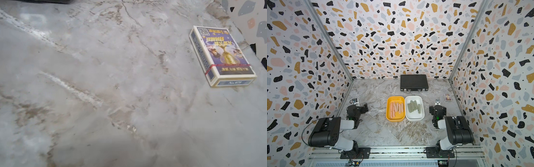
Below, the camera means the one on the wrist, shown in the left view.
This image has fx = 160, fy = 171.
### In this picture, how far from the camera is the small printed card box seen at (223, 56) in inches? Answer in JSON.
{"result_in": 7.9}

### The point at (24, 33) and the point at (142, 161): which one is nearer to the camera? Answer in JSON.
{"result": "point at (142, 161)"}

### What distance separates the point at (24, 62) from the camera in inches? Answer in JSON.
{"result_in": 7.0}

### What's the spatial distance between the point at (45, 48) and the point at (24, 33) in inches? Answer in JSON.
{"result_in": 1.2}

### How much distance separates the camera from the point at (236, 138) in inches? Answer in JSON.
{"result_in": 6.2}

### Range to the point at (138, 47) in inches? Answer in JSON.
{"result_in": 8.4}

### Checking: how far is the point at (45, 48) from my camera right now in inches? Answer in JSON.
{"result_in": 7.5}

